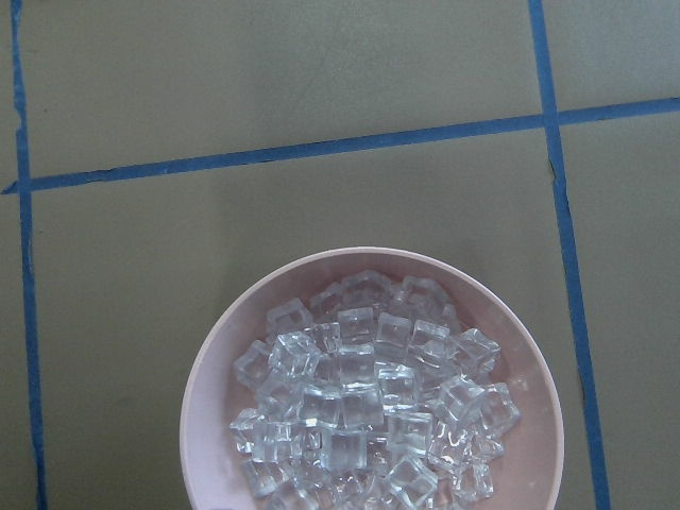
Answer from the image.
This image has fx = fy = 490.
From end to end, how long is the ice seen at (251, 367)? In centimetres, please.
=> 2.8
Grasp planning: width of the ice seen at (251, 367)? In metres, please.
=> 0.020
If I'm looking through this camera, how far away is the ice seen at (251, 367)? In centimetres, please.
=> 31.4
